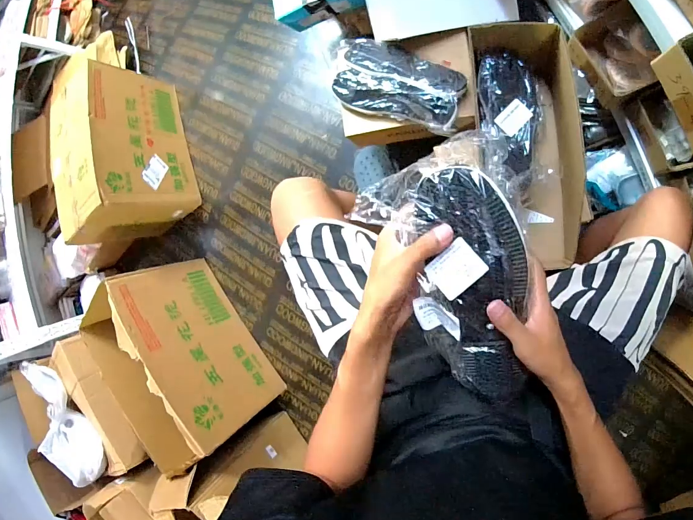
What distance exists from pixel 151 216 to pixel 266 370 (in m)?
0.642

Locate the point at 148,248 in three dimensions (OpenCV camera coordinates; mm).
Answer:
(-851, -63, 1456)

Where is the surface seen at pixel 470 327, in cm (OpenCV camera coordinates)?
(12.3, 6.7, 35.9)

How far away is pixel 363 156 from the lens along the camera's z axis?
103.6 cm

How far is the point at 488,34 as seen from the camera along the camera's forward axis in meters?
0.545

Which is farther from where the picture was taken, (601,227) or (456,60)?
(456,60)

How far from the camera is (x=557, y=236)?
0.630 m

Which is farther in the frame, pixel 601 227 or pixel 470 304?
pixel 601 227

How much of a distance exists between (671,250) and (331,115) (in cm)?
97.2

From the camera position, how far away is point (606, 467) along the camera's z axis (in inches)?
11.84

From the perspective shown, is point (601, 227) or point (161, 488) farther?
point (161, 488)

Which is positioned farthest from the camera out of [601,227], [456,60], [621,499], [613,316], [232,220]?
[232,220]

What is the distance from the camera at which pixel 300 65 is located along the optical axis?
3.724 feet

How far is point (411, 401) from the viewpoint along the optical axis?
1.566ft

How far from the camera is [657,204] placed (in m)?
0.426

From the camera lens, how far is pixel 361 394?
391 millimetres

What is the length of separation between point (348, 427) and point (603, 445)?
290 millimetres

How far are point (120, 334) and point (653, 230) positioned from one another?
117.0 cm

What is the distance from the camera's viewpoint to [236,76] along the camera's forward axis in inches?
48.38

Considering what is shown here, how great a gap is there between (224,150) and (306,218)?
846 mm

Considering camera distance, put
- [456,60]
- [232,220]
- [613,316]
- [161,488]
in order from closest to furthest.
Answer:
1. [613,316]
2. [456,60]
3. [161,488]
4. [232,220]

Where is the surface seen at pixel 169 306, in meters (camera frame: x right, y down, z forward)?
(-0.540, 0.125, 1.049)

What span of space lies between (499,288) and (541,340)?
0.220ft
